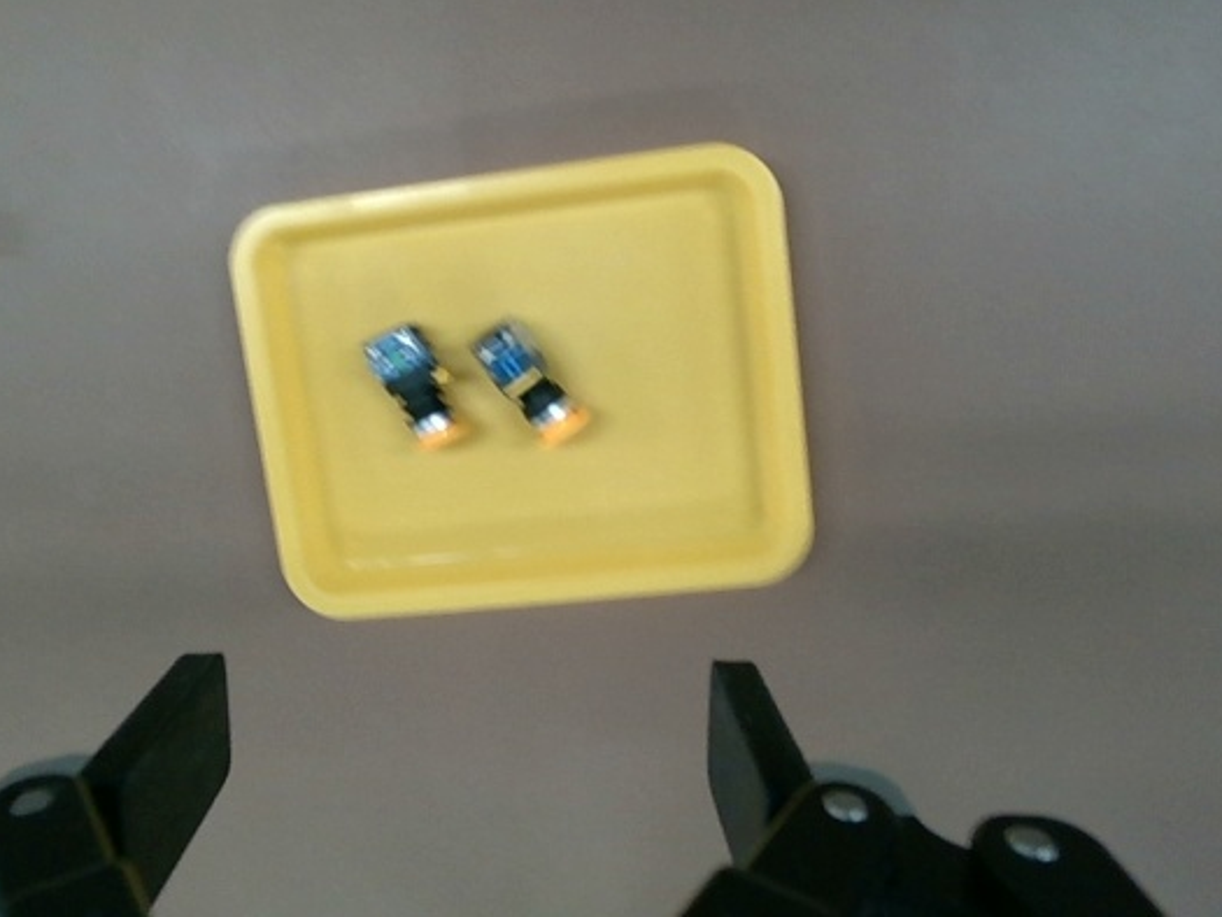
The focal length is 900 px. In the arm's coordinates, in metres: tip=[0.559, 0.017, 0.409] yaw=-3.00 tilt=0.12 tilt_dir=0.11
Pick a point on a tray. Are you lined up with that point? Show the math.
Tray: at (641, 264)
Spot straight below the gripper: (588, 383)
Gap right in the picture ≈ 0.033 m
Gap up in the picture ≈ 0.075 m
Picture right, in the arm's axes = (cos(yaw), sin(yaw)) = (cos(-3.00), sin(-3.00)) = (-0.990, -0.141)
Picture up, in the arm's axes = (-sin(yaw), cos(yaw)) = (0.141, -0.990)
Move = gap right × picture right + gap up × picture up = 0.033 × (-0.990, -0.141) + 0.075 × (0.141, -0.990) = (-0.022, -0.079) m
New position = tip + move = (0.559, 0.017) + (-0.022, -0.079) = (0.537, -0.062) m
Distance to move = √((-0.022)² + (-0.079)²) = 0.082 m
Lined up (within 0.02 m)? 0.082 ≥ 0.02, so no
